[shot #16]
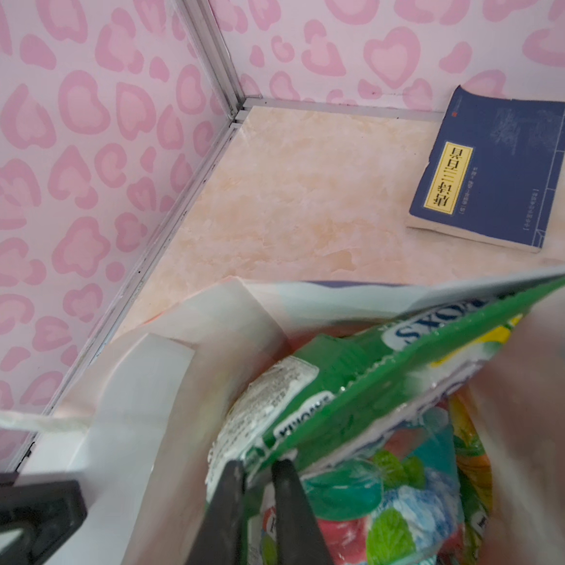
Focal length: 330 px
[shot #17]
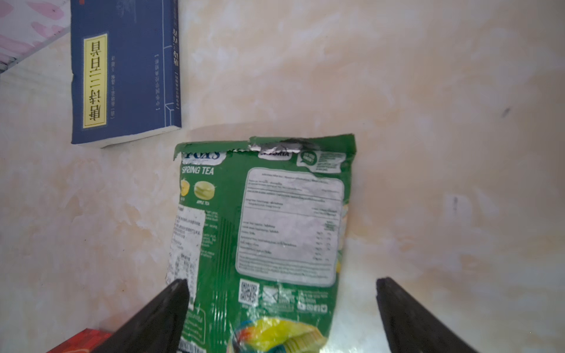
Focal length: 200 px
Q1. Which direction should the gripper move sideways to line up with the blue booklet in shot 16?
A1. right

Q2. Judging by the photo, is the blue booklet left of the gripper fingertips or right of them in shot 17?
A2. left

